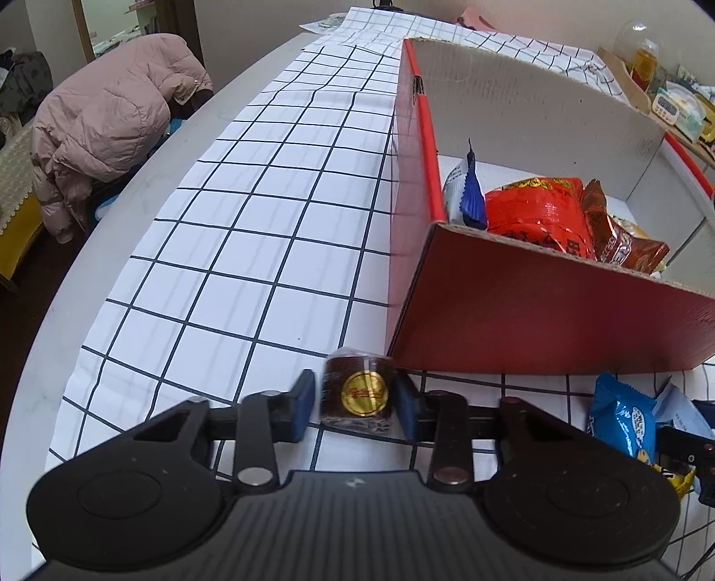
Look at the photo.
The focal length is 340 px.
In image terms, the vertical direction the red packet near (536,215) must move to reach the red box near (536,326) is down.
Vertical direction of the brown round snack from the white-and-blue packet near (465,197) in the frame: down
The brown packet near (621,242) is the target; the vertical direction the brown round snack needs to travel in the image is up.
